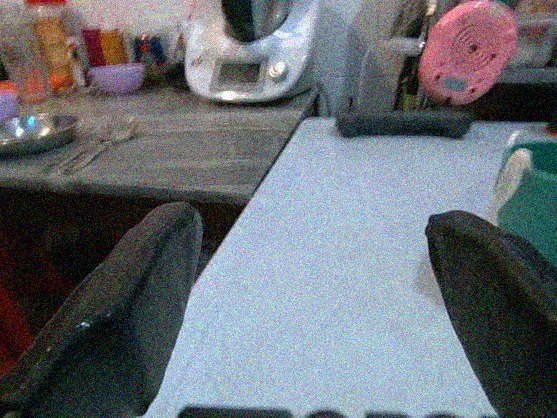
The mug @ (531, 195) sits 19.4 cm from the camera.
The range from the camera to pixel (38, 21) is 99.2 cm.
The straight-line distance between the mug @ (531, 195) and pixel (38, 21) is 124.7 cm.
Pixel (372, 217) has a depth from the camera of 33.6 cm.
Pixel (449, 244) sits 8.9 cm from the camera.
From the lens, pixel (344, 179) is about 41.6 cm away.
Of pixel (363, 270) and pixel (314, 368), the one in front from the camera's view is pixel (314, 368).
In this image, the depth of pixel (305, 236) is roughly 31.1 cm.
